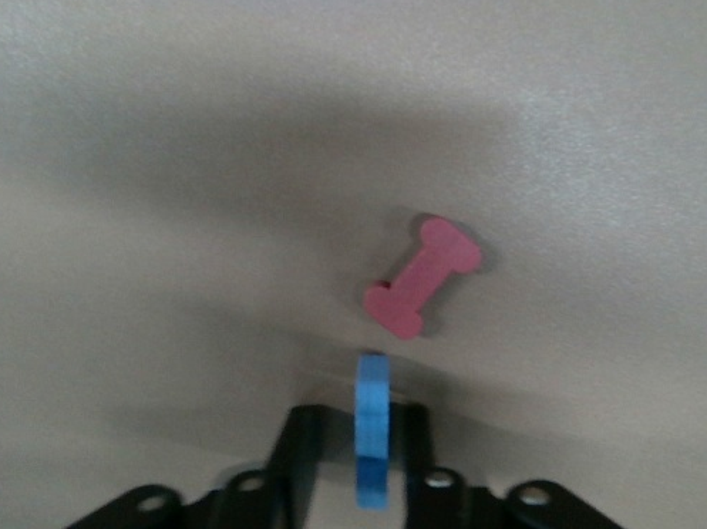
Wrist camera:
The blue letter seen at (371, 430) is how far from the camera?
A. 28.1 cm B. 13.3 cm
B. 13.3 cm
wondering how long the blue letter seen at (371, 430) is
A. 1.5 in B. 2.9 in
A. 1.5 in
